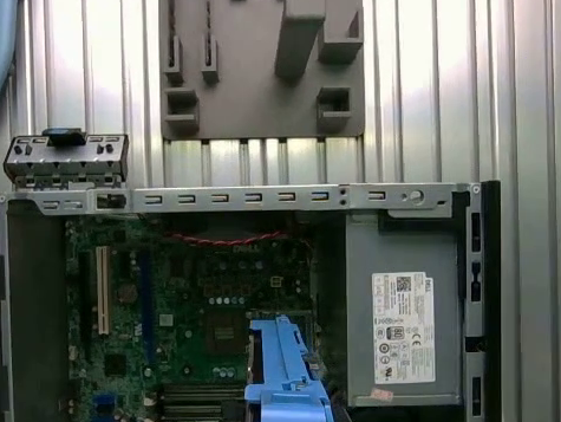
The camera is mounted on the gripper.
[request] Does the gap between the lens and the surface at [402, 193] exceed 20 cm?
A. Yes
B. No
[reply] A.
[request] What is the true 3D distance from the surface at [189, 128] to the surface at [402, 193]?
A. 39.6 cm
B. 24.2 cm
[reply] B.
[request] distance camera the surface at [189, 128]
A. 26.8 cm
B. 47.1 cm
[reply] B.
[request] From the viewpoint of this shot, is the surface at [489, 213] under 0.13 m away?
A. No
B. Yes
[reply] A.
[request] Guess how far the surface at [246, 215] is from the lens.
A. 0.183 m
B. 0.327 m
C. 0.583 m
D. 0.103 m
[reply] B.
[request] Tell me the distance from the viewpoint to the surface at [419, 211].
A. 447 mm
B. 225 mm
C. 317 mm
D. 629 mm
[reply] C.
